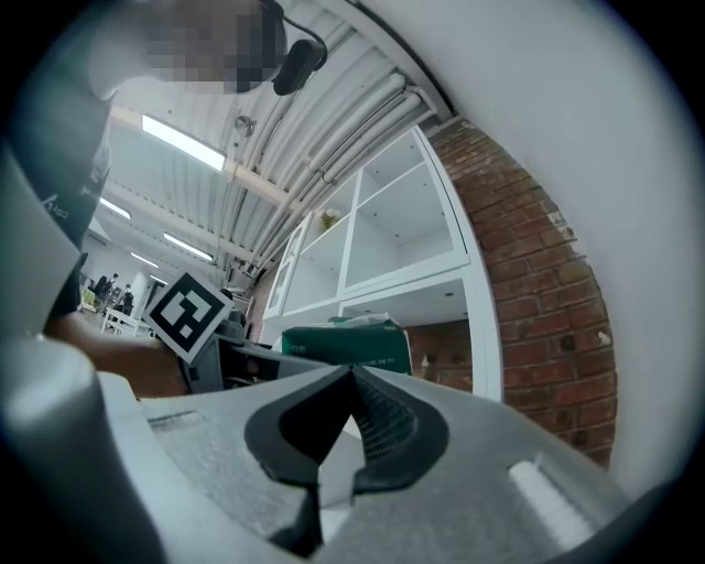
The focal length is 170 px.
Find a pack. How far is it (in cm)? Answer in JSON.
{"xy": [346, 344], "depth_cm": 16.6}
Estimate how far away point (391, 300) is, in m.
0.309
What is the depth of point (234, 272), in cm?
375.5
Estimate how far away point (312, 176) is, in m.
1.390
